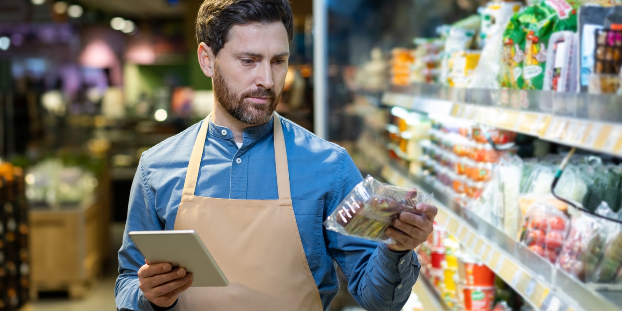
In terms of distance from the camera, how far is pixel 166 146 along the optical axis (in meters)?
1.67

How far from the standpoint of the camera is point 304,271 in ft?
4.99

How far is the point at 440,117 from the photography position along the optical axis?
2.81m

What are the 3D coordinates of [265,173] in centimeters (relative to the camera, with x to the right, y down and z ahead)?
(-11, 4, 158)

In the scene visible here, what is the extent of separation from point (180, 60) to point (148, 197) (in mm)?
10357

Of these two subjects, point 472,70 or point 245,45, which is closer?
point 245,45

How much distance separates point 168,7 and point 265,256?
9.09 m

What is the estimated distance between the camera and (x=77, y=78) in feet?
36.7

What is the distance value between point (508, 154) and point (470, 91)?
28 centimetres

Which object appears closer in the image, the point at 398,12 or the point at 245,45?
the point at 245,45

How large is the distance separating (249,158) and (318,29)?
9.92ft

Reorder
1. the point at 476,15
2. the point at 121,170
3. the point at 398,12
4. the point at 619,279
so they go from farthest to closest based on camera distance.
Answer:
the point at 121,170 > the point at 398,12 > the point at 476,15 > the point at 619,279

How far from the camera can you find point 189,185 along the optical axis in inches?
61.1

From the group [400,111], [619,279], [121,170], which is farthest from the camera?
[121,170]

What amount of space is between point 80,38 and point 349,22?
7.64m

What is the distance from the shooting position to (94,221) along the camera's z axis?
5.77 m

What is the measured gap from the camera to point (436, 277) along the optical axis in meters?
2.67

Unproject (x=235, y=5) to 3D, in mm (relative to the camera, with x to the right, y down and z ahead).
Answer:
(-180, -357, 1537)

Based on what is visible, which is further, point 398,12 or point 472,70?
point 398,12

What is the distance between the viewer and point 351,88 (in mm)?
4793

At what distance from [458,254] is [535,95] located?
991 mm

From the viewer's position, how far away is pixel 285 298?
1502 millimetres

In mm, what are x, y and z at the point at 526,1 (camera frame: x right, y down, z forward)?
(819, -584, 2465)
